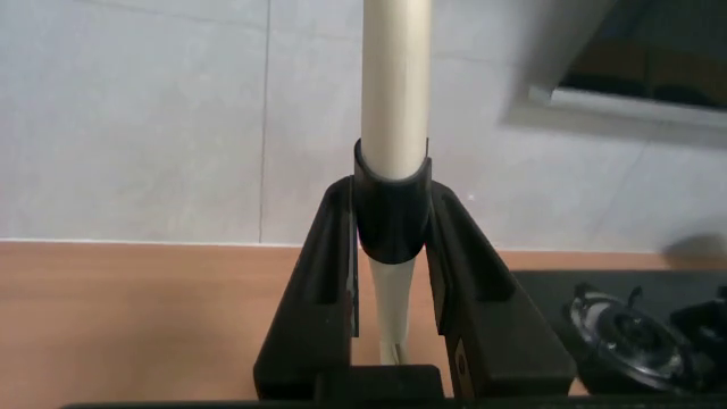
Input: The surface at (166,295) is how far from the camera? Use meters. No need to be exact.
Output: 0.57 m
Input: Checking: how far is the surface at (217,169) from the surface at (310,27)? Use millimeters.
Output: 289 mm
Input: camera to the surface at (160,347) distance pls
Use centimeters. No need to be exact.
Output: 50 cm
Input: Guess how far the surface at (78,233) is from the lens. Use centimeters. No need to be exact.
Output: 67 cm
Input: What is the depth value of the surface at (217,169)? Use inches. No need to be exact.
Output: 26 in
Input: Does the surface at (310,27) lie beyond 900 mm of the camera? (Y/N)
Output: N
